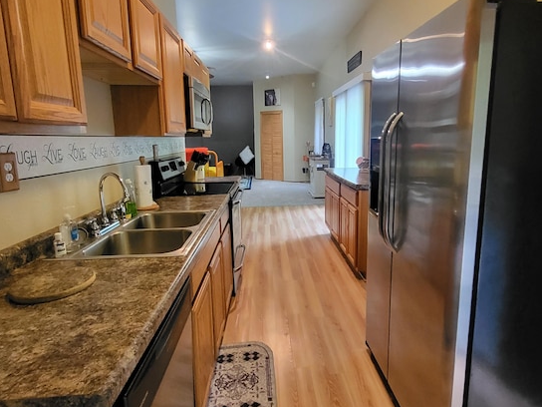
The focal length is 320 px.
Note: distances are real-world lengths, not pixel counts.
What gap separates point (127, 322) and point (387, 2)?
404cm

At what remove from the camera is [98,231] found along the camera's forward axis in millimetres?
1563

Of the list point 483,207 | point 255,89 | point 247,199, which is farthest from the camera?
point 255,89

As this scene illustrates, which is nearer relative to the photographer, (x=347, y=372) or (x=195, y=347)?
(x=195, y=347)

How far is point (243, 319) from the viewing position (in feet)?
8.23

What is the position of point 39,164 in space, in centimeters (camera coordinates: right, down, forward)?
(-94, -16, 134)

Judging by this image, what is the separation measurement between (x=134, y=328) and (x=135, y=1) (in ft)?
5.11

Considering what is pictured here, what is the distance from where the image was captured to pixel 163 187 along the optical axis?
2.53 metres

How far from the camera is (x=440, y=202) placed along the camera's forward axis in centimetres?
113

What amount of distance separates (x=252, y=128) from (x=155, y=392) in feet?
32.7

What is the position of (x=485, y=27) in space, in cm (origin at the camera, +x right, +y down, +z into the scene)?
(63, -52, 91)

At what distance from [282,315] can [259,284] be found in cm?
57

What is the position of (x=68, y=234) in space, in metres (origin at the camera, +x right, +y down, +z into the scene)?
(-0.86, 0.13, 1.41)

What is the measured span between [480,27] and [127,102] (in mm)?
1853

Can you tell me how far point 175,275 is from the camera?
3.62ft

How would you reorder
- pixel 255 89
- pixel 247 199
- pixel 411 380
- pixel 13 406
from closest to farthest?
pixel 13 406 < pixel 411 380 < pixel 247 199 < pixel 255 89

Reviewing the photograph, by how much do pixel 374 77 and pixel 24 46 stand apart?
5.11ft

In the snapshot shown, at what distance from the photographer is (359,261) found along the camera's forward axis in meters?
3.07

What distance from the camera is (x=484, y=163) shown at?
0.97 metres

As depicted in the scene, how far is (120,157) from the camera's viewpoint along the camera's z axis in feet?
6.89

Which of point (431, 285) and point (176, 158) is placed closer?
point (431, 285)

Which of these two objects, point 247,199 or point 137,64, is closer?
point 137,64

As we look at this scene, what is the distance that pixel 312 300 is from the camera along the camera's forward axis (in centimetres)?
277
